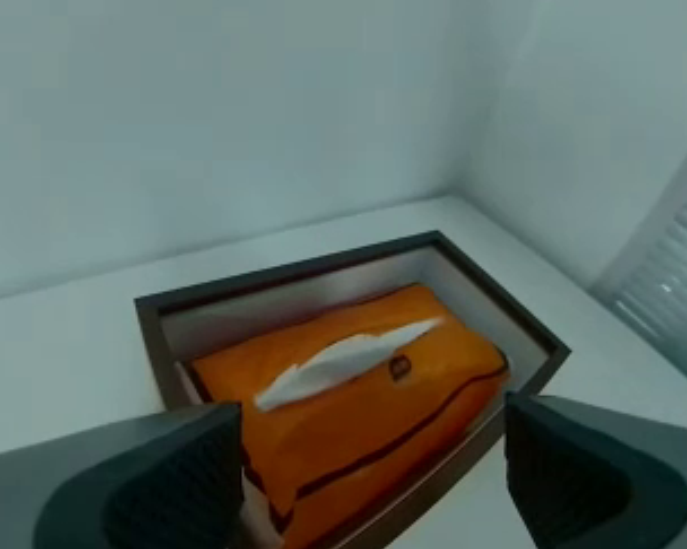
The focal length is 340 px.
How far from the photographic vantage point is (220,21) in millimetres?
218

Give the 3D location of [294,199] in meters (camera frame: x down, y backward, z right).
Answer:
(-0.092, -0.413, -0.061)

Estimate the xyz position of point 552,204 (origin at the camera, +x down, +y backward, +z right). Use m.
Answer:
(-0.114, -0.515, 0.358)

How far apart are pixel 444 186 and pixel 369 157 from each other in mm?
216

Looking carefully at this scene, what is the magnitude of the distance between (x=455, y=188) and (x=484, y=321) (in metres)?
0.429

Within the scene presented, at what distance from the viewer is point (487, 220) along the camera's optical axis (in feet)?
1.934

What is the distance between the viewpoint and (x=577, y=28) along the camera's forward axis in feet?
1.208

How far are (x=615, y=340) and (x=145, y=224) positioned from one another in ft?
2.110

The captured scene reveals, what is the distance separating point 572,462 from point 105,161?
343 millimetres

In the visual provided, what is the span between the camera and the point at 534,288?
0.475m

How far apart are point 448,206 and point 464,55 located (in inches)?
10.44

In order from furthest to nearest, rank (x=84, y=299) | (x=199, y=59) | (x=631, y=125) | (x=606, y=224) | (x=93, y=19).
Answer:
(x=606, y=224) → (x=631, y=125) → (x=84, y=299) → (x=199, y=59) → (x=93, y=19)

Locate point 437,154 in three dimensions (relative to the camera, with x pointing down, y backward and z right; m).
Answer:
(-0.192, -0.513, 0.151)

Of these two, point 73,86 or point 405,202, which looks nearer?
point 73,86

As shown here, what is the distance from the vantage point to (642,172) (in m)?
0.391

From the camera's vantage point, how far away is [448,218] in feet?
1.832

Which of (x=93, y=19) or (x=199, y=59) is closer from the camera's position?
(x=93, y=19)

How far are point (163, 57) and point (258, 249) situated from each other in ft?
0.764

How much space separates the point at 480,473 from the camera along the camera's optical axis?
269 millimetres

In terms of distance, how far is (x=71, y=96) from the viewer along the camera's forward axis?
194 millimetres

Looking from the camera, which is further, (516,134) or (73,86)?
(516,134)

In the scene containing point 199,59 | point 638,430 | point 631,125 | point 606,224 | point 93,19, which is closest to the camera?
point 638,430

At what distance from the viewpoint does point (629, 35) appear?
32.2cm
